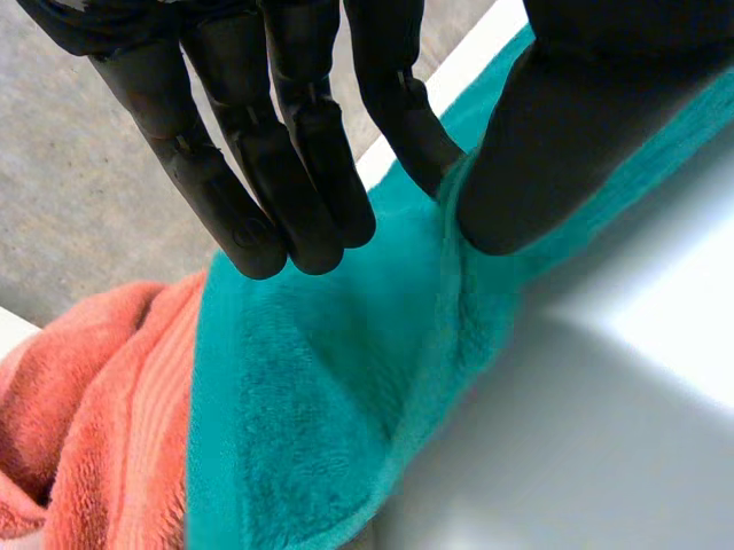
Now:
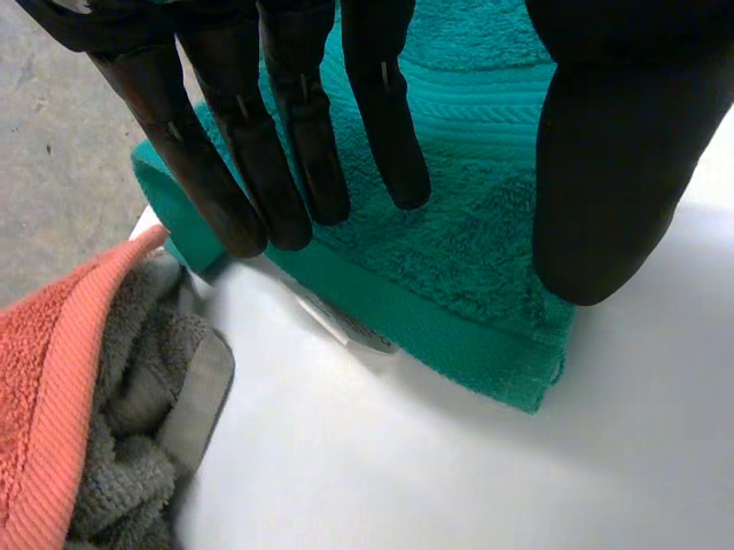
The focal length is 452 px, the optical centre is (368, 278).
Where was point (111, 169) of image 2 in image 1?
hidden
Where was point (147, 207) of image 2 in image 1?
hidden
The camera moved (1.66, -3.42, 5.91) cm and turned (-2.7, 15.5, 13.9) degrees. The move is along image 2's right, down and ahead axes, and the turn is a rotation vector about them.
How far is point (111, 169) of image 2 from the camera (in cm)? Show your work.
Same point in image 1: hidden, so can't triangulate
Depth by eye ~ 46.4 cm
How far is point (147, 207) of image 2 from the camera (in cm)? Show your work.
Same point in image 1: hidden, so can't triangulate
Depth by eye ~ 48.8 cm
